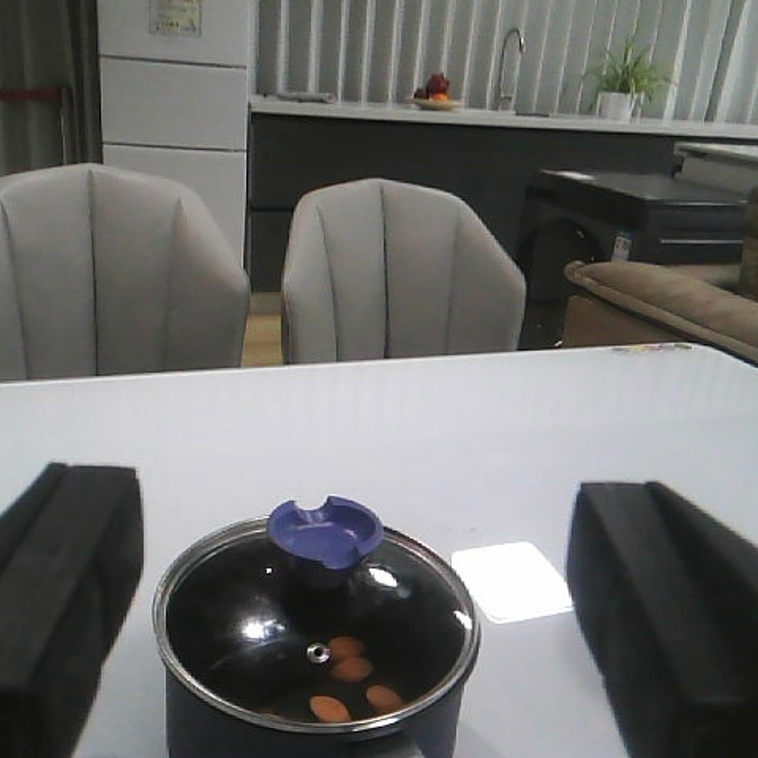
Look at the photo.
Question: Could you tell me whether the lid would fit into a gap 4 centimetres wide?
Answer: no

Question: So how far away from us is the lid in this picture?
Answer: about 37.9 centimetres

